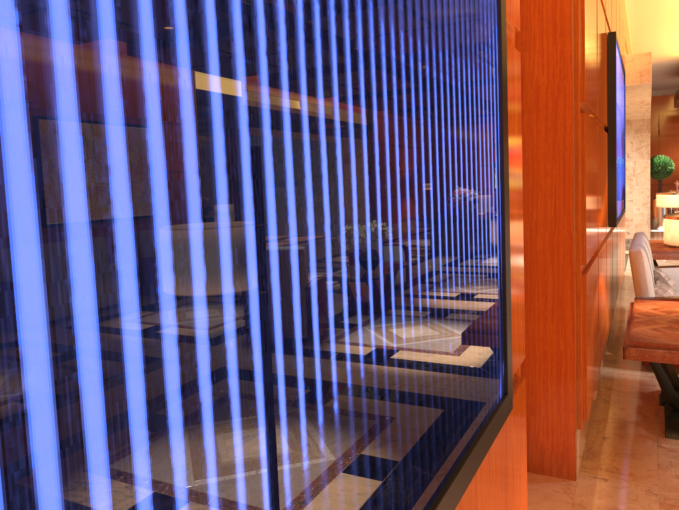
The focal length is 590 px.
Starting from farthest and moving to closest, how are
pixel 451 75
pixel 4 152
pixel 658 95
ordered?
pixel 658 95
pixel 451 75
pixel 4 152

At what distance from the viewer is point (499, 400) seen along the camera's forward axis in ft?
3.24

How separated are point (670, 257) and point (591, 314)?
4426 mm

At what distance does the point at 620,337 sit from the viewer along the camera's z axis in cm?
554

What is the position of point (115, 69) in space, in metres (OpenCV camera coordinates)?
(-0.11, -0.08, 0.28)

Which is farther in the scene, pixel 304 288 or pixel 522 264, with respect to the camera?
pixel 522 264

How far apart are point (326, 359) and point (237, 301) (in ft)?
0.41

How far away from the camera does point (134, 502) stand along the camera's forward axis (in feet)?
0.94

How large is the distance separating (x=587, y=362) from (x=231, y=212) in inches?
118

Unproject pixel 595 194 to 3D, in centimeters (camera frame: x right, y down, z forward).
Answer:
(150, -21, 344)

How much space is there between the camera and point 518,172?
140 centimetres

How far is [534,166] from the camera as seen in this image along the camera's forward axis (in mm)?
2930

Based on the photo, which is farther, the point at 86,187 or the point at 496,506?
the point at 496,506

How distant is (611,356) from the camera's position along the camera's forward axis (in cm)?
497

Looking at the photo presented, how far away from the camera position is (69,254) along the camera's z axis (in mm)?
253

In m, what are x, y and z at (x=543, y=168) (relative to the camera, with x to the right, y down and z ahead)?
(1.01, -0.31, 2.91)

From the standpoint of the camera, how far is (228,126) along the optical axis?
35 centimetres

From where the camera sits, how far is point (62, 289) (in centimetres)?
25

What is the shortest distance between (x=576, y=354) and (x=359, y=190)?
278 cm

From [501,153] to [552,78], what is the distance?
211 centimetres

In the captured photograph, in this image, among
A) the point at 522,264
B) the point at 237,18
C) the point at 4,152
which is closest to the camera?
the point at 4,152

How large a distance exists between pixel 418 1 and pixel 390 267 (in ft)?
0.97
